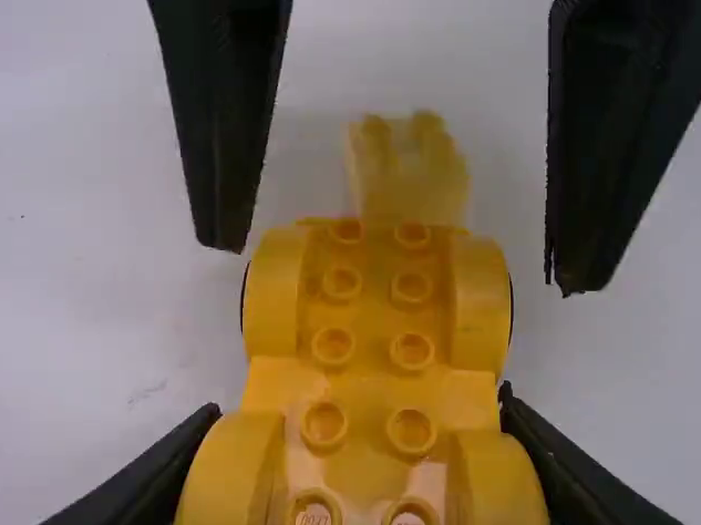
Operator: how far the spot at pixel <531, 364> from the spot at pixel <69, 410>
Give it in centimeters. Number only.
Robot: 11.7
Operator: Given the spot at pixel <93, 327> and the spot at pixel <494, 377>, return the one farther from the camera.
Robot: spot at pixel <93, 327>
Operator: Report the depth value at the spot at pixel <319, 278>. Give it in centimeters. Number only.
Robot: 10.1
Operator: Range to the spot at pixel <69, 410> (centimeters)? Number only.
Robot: 10.6
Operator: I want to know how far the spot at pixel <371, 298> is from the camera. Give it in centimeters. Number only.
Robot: 9.8
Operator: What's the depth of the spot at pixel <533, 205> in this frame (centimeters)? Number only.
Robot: 14.7
